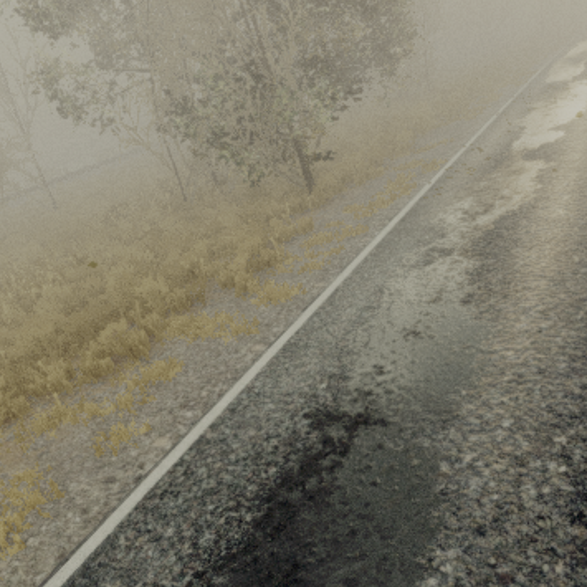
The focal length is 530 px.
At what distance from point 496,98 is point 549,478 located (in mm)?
21413

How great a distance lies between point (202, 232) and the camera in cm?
1376

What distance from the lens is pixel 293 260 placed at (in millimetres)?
9985

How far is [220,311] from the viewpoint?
8.43 m

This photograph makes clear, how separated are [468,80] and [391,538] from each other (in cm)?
2551

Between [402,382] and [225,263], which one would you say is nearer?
[402,382]

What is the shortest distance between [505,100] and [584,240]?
656 inches

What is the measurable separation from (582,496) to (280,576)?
6.39 feet

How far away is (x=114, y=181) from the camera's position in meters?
28.6

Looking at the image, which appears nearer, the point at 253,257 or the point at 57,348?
the point at 57,348

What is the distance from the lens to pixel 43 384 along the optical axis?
7029 millimetres

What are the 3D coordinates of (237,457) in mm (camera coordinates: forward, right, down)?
(4495, -506, 1461)

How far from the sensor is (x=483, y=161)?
1270 centimetres

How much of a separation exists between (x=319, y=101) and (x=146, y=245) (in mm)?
5062

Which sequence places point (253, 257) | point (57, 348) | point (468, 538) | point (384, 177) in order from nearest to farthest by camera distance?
point (468, 538) → point (57, 348) → point (253, 257) → point (384, 177)

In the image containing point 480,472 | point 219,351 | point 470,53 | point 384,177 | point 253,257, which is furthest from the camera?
point 470,53

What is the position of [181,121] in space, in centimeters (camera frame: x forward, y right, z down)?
(1423, -299, -434)

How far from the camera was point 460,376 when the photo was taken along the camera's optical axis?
486 cm

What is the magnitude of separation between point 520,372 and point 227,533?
284 cm

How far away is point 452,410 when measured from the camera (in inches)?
174

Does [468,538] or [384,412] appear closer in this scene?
[468,538]

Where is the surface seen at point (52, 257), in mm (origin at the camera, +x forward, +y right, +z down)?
(13728, -6441, -909)

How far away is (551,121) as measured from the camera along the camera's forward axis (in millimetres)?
14706
